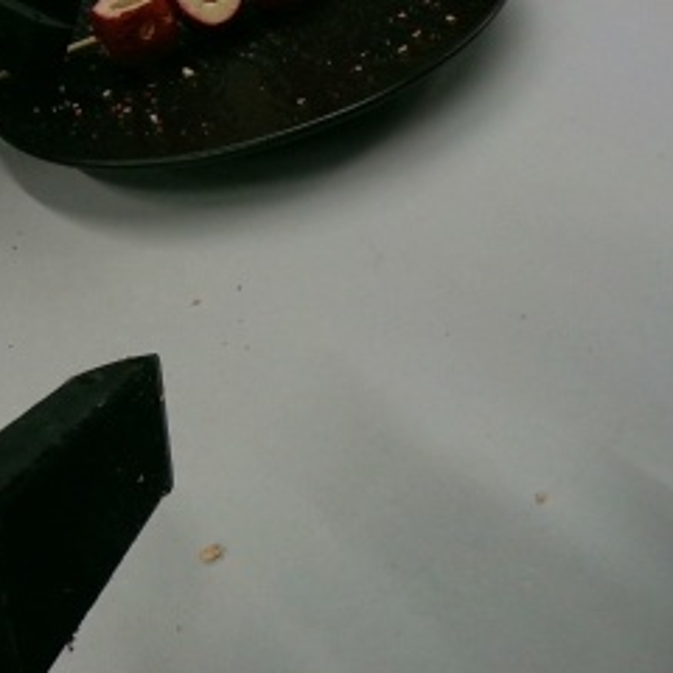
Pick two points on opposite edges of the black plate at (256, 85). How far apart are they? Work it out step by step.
Real size ~ 15.9 cm
Edges: (4, 138), (479, 29)
Size in the image = sqrt((479 - 4)**2 + (138 - 29)**2) = 487 px
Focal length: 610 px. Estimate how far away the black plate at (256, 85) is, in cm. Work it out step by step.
Distance from the camera = focal length * real size / size in the image = 610 * 15.9 / 487 = 19.9 cm
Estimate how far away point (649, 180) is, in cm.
17.2
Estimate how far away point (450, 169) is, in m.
0.189
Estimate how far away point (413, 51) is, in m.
0.198
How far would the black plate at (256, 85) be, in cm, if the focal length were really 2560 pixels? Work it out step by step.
Distance from the camera = focal length * real size / size in the image = 2560 * 15.9 / 487 = 83.6 cm
